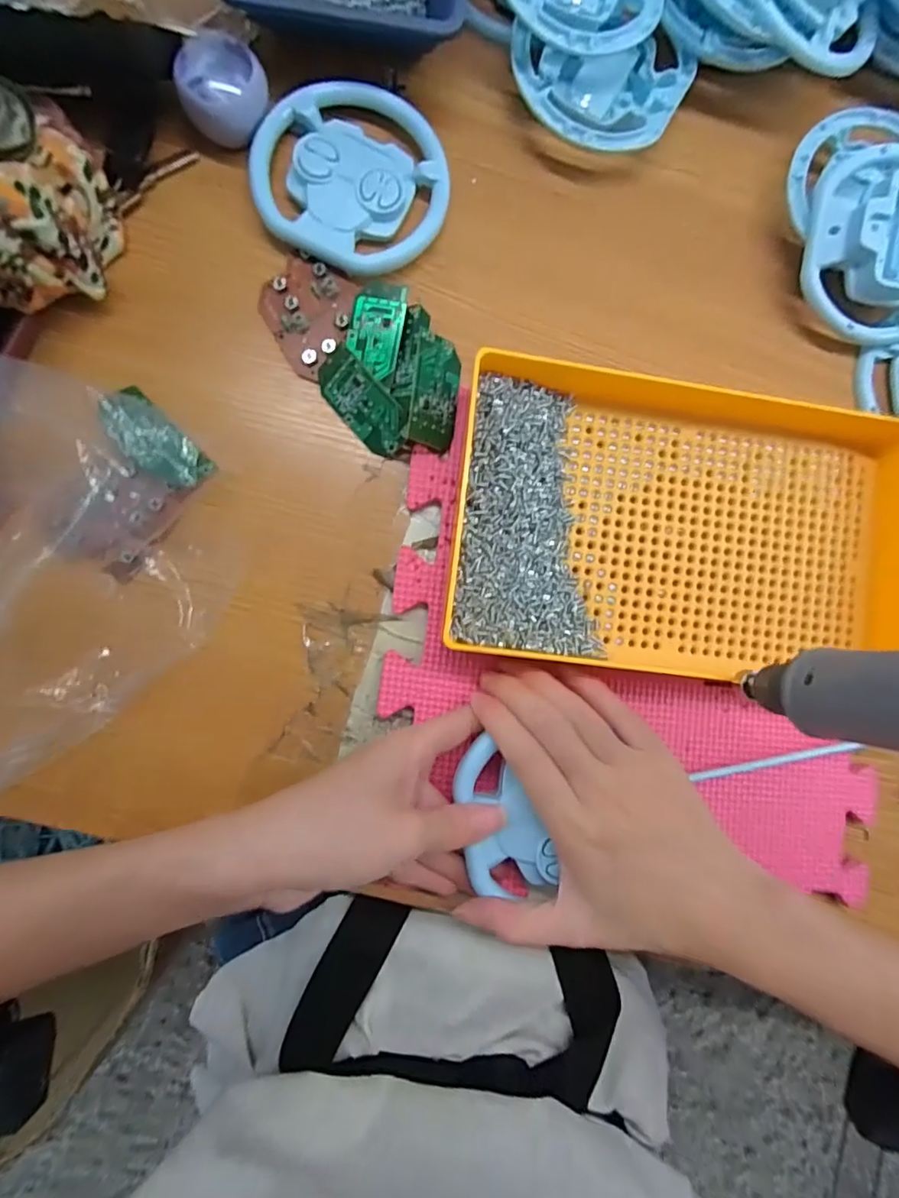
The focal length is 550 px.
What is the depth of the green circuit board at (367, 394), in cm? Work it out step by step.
Opposite edges: (324, 362), (403, 448)
Actual size ≈ 6.3 cm
Size in the image = sqrt((403 - 324)^2 + (448 - 362)^2) = 117 px
Depth = focal length * actual size / size in the image = 550 * 6.3 / 117 = 29.6 cm
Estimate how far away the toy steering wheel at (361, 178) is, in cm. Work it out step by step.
Opposite edges: (248, 178), (450, 178)
Actual size ≈ 11.1 cm
Size in the image = 450 - 248 = 202 px
Depth = focal length * actual size / size in the image = 550 * 11.1 / 202 = 30.2 cm
